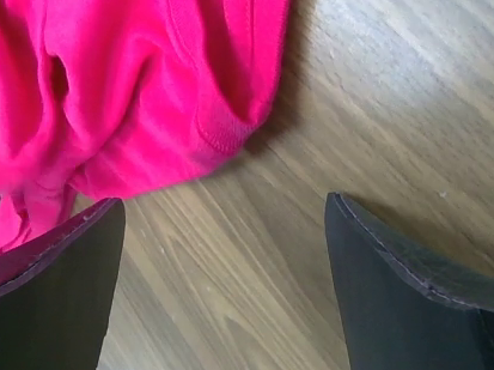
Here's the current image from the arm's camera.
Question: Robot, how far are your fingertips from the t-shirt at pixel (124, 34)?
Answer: approximately 0.084 meters

